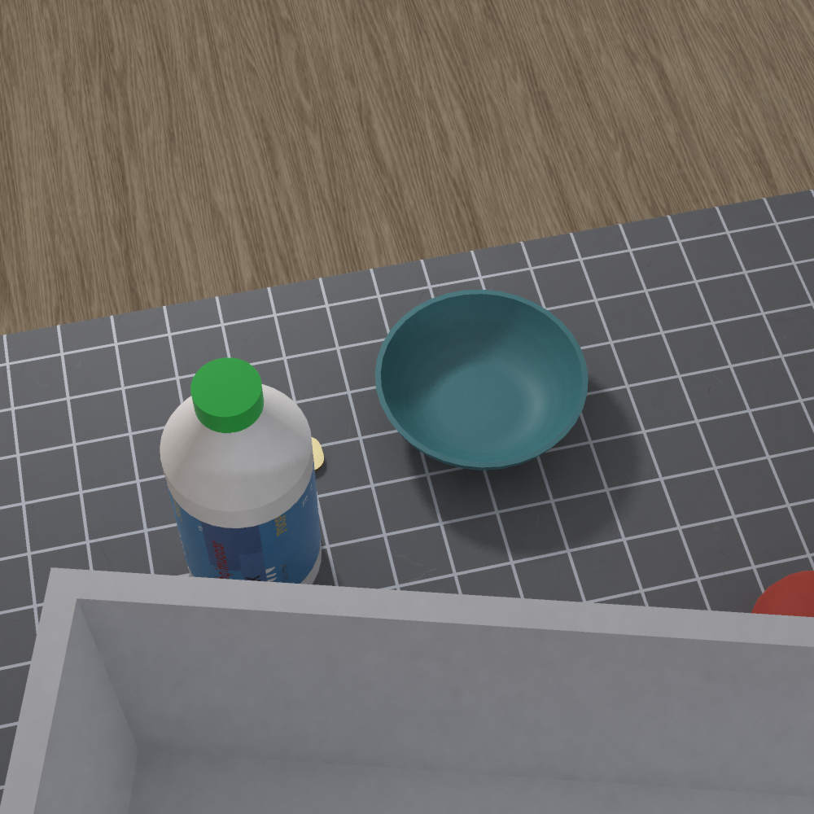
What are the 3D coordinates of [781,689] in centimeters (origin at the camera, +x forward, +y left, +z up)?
(61.0, -14.8, -11.2)

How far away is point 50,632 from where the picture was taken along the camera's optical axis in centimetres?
57.5

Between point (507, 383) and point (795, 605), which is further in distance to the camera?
point (507, 383)

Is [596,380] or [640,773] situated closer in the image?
[640,773]

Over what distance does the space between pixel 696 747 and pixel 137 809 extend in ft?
0.840

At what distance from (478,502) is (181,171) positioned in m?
1.320

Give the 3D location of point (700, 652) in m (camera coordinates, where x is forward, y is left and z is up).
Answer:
(0.585, -0.112, -0.093)

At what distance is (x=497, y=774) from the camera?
2.355 feet

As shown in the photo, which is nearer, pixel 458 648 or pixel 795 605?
pixel 458 648

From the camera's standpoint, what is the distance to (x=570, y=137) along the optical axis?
2.061m

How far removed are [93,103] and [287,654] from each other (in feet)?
5.264

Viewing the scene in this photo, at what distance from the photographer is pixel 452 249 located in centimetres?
195.8

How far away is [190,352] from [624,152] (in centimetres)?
130.5

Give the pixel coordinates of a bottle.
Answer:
(242, 479)

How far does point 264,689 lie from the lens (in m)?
0.648

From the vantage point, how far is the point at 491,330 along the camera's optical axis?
841mm

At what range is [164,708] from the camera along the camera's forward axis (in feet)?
2.213

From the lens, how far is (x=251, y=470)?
66.5 centimetres
